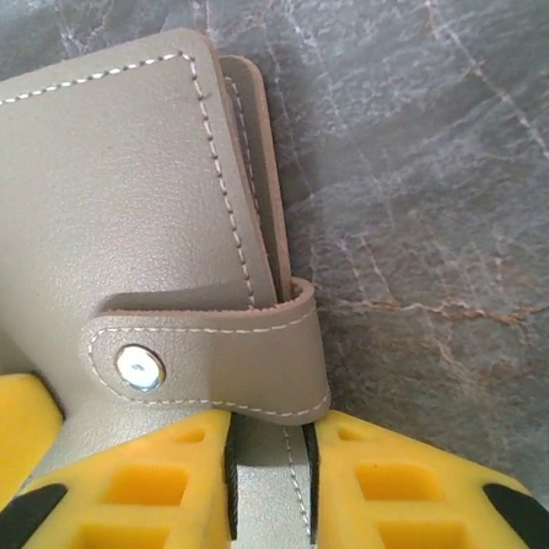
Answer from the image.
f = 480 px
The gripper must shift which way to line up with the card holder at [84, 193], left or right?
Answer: left
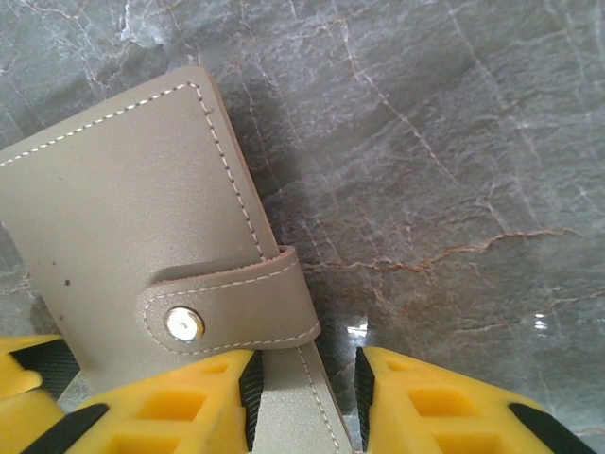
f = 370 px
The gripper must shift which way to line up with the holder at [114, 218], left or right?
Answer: left
